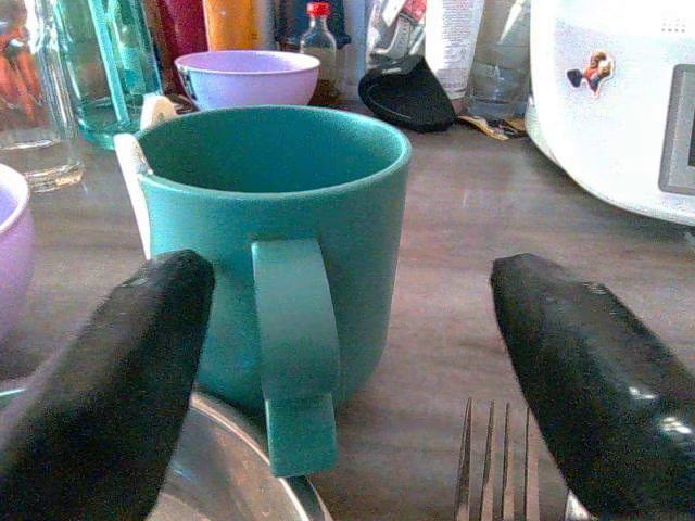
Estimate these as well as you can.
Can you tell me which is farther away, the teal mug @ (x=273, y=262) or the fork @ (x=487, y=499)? fork
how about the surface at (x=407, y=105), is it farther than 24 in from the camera no
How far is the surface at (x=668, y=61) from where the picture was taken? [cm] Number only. 26.4
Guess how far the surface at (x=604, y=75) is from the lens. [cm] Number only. 27.7
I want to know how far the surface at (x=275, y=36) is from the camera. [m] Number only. 0.510
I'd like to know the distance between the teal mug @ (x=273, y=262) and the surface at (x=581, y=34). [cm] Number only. 29.4
